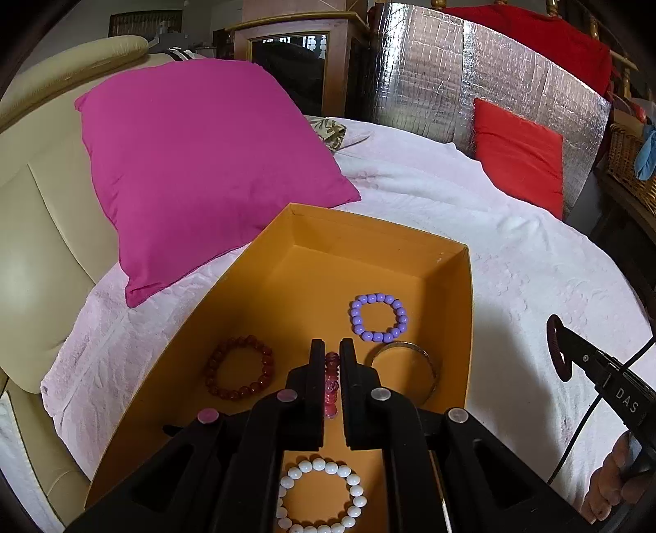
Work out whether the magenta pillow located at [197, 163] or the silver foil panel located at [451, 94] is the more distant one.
The farther one is the silver foil panel.
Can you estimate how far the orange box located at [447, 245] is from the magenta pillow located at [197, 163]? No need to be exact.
That's roughly 285 mm.
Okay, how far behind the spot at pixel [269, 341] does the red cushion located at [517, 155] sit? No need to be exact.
It's 368 mm deeper.
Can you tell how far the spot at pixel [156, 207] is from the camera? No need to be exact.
About 212 mm from the camera.
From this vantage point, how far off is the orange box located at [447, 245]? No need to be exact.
Looks like 233 mm.
